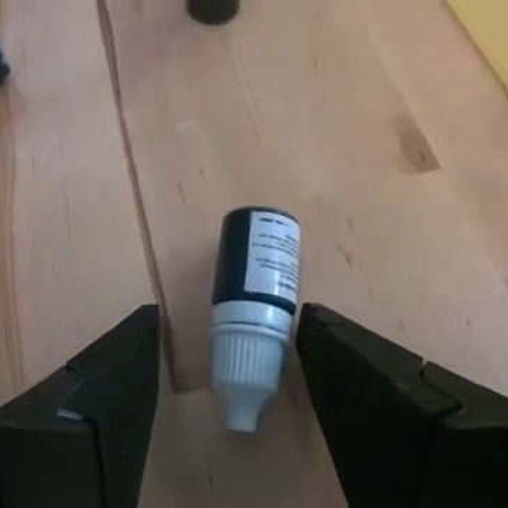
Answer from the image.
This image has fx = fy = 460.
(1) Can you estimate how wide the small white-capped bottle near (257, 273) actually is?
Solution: The small white-capped bottle near (257, 273): about 1.7 cm.
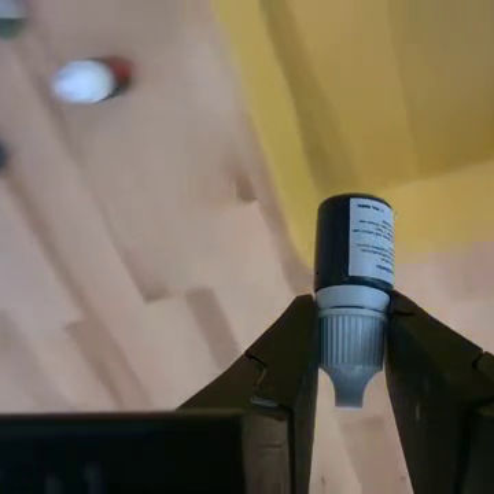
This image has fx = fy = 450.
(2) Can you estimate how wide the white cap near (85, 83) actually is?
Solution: The white cap near (85, 83): about 2.4 cm.
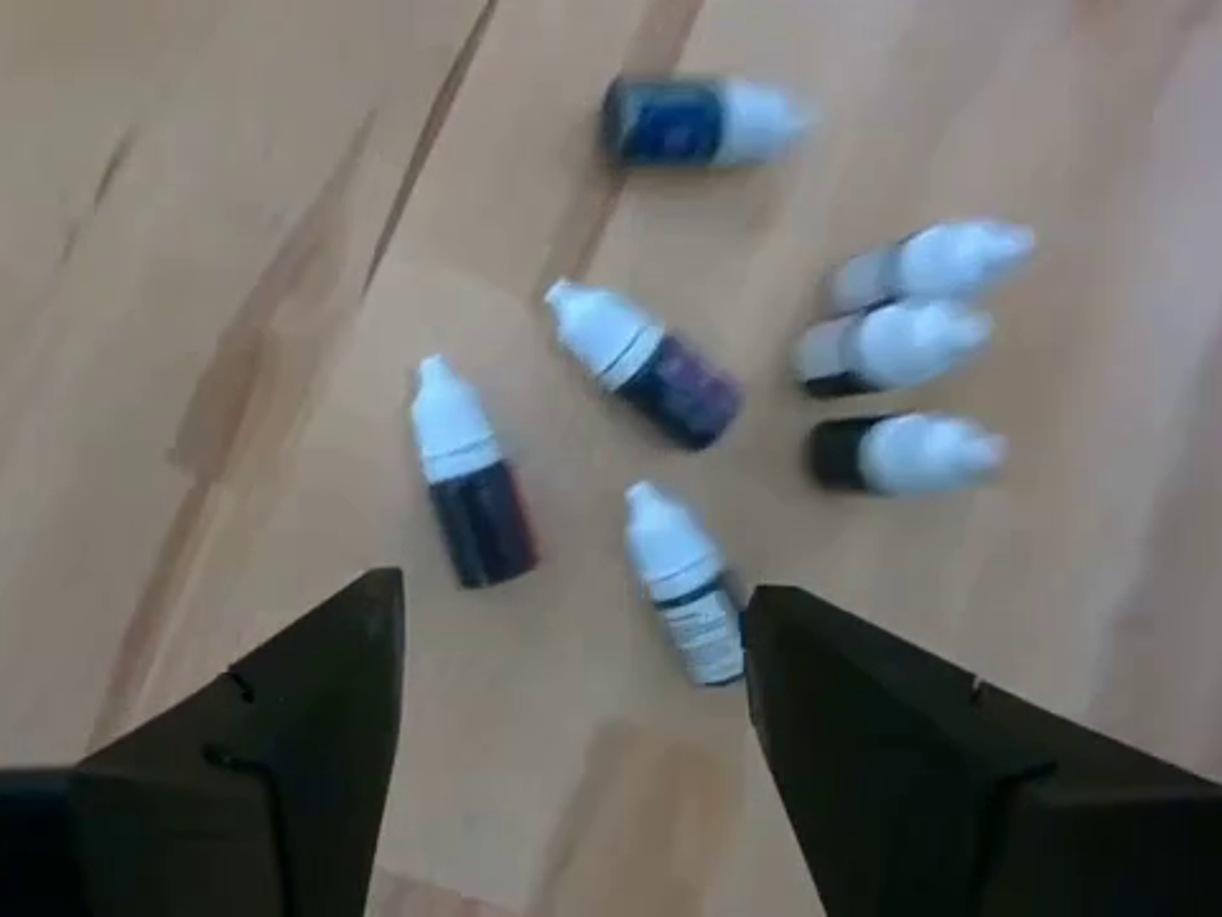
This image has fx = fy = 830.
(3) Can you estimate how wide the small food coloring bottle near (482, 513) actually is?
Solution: The small food coloring bottle near (482, 513): about 1.6 cm.
